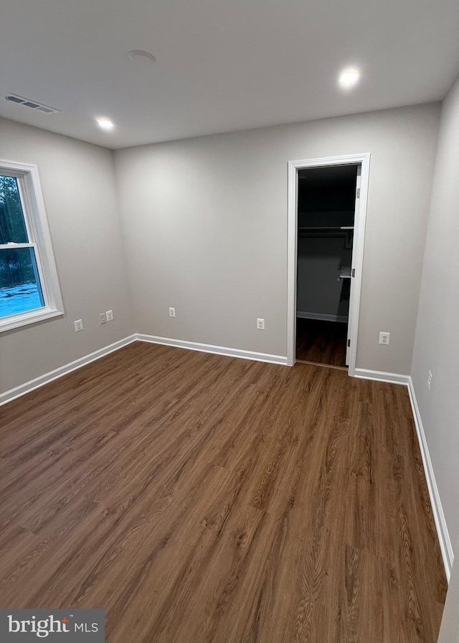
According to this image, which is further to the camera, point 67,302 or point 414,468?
point 67,302

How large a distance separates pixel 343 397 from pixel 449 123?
2.26m

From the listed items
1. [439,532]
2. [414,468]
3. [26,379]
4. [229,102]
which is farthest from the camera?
[26,379]

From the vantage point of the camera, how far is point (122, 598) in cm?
134

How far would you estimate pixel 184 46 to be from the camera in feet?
5.50

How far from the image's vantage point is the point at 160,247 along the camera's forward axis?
3.94 metres

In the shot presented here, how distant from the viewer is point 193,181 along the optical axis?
3.51 meters

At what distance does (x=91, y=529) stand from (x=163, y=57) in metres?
2.68

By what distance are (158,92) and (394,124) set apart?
1.95m

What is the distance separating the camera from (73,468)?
83.7 inches

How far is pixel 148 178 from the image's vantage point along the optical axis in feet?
12.3

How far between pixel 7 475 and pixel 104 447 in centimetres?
61

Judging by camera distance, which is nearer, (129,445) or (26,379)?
(129,445)

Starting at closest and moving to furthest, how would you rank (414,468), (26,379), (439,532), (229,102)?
(439,532) < (414,468) < (229,102) < (26,379)

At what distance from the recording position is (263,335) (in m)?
3.63

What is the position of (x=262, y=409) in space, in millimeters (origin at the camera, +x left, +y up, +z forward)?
(-297, -781, 2740)

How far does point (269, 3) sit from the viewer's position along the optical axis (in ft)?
4.52

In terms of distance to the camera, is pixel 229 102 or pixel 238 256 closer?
pixel 229 102

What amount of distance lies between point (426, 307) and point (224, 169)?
7.86 ft

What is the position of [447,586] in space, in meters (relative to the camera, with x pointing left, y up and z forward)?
(-0.95, -1.16, 1.35)

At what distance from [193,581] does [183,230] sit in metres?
3.29

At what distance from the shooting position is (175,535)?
1.62m

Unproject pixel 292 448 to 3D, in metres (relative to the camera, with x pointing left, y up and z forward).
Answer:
(-0.46, -0.92, 2.24)
